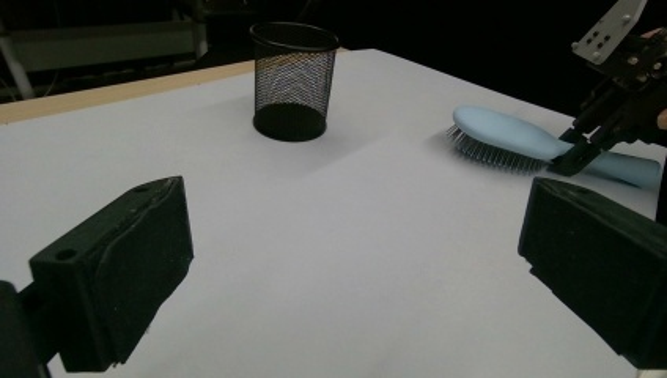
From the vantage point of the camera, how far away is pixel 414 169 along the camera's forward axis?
0.351 metres

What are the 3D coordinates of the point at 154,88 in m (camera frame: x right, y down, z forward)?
(-0.247, -0.138, 0.470)

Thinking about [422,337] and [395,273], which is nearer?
[422,337]

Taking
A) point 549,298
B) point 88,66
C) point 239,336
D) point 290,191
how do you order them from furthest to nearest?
point 88,66
point 290,191
point 549,298
point 239,336

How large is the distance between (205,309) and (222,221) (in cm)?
7.5

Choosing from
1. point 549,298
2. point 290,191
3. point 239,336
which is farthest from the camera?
point 290,191

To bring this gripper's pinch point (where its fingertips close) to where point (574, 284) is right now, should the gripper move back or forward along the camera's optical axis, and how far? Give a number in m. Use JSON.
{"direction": "back", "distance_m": 0.035}

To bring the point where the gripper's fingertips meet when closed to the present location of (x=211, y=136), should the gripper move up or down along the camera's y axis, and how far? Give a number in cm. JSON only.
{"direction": "up", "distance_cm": 5.6}

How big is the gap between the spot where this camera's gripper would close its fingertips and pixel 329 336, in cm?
11.8

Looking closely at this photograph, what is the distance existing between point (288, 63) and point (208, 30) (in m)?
1.784

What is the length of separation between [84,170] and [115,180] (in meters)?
0.031

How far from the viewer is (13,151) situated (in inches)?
11.48

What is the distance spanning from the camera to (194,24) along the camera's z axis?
1627mm

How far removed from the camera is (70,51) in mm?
1361

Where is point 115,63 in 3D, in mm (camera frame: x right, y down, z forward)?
(-1160, -667, 1804)

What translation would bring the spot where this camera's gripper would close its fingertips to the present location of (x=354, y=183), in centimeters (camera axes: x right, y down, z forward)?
(1.0, -0.7, 20.6)

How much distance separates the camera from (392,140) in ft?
1.293

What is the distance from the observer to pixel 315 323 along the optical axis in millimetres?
201

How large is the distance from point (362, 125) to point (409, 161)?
0.279 ft

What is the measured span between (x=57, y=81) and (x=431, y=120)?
6.470 ft

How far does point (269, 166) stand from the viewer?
12.72 inches

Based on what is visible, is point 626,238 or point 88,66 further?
point 88,66

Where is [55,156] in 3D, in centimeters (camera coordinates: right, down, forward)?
(-24.1, -2.8, 29.3)

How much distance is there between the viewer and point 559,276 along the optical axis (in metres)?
0.080

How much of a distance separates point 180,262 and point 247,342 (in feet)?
0.405

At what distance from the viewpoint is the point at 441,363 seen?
0.626ft

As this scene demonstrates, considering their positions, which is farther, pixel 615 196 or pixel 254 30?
pixel 615 196
